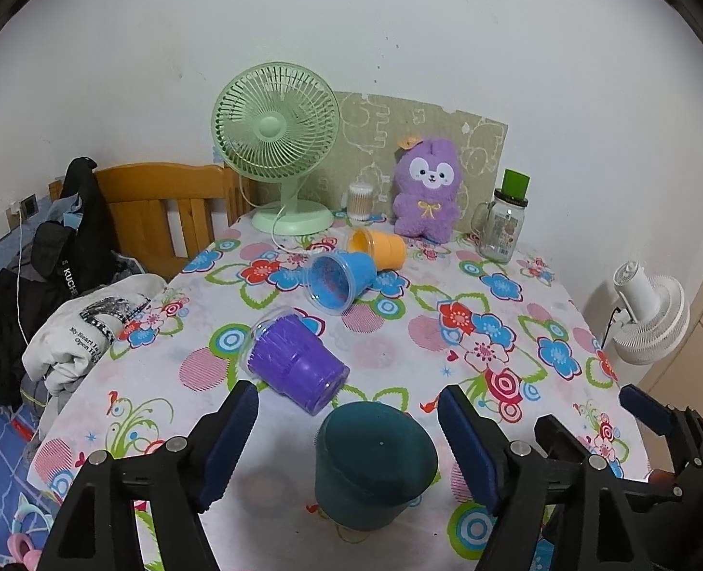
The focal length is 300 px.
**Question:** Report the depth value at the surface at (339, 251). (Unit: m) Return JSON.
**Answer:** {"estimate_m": 0.52}

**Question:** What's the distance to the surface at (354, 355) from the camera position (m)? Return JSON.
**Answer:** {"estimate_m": 0.32}

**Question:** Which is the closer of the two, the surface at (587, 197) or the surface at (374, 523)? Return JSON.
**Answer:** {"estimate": "surface at (374, 523)"}

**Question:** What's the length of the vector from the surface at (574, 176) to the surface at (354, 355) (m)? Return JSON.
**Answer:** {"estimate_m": 0.70}

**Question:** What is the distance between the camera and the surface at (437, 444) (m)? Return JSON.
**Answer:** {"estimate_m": 0.23}

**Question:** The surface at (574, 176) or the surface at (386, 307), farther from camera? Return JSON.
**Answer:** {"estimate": "surface at (574, 176)"}

